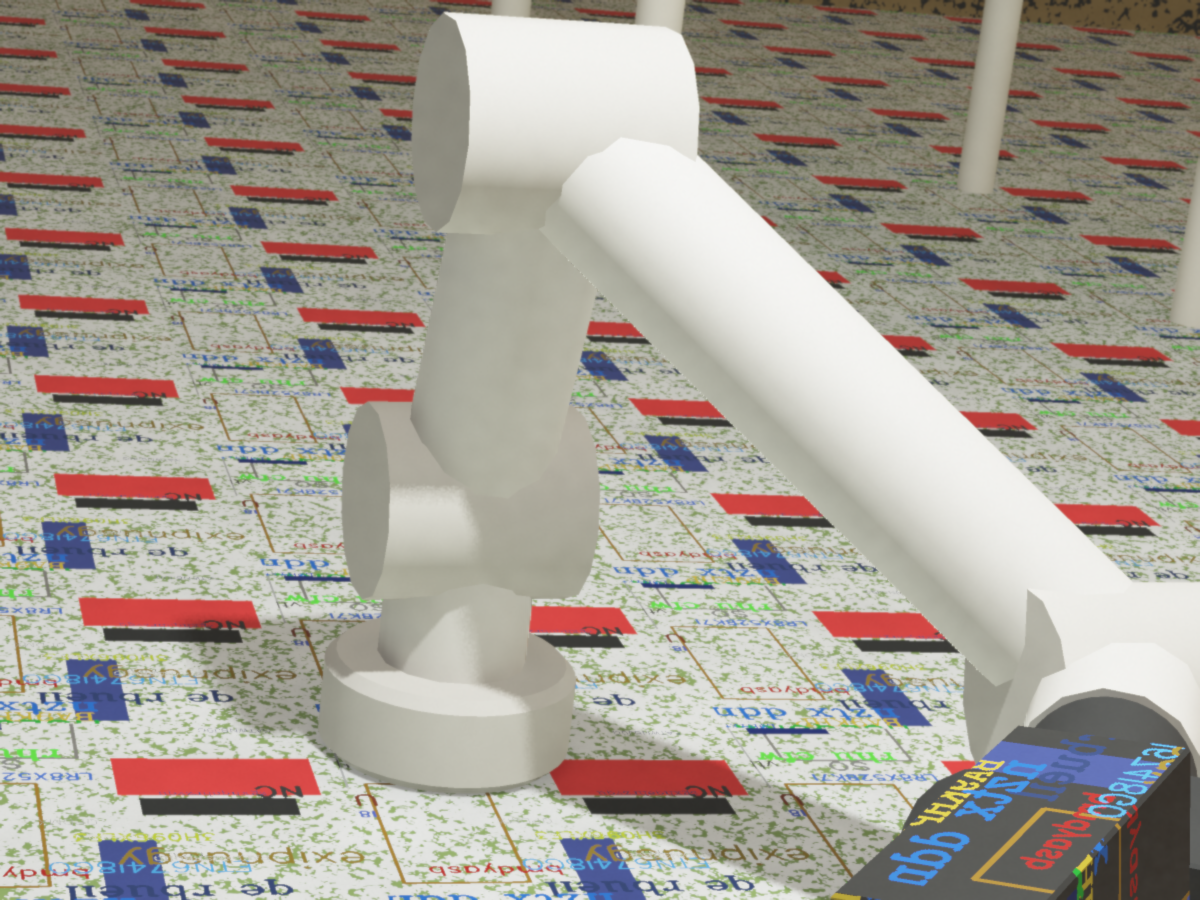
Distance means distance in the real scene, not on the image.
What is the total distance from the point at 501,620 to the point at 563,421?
0.076 metres

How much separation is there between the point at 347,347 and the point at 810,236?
1.650 ft

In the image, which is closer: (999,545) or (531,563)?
(999,545)

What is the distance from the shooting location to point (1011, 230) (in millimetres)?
2008

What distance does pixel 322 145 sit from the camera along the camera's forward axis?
2017 millimetres

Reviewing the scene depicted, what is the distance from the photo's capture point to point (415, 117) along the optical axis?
0.909 m

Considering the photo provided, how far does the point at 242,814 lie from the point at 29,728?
97 mm

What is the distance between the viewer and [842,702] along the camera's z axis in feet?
3.577

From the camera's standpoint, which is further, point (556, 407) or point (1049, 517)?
point (556, 407)

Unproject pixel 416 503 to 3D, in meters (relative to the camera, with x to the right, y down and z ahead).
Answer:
(-0.062, 0.018, 0.937)

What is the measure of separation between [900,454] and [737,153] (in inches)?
53.19

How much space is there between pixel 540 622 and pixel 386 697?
0.608 ft

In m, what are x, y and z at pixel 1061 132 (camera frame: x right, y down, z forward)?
(0.406, -0.279, 2.442)

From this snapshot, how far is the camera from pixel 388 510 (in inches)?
36.84

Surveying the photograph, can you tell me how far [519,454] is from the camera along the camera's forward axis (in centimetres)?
93.7

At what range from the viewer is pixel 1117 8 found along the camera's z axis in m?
3.155

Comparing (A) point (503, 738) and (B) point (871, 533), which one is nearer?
(B) point (871, 533)

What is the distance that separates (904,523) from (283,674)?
306 mm

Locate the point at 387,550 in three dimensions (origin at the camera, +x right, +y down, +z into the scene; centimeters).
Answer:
(-7.2, 3.4, 93.8)

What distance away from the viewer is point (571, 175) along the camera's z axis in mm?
865

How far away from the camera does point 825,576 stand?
48.51 inches
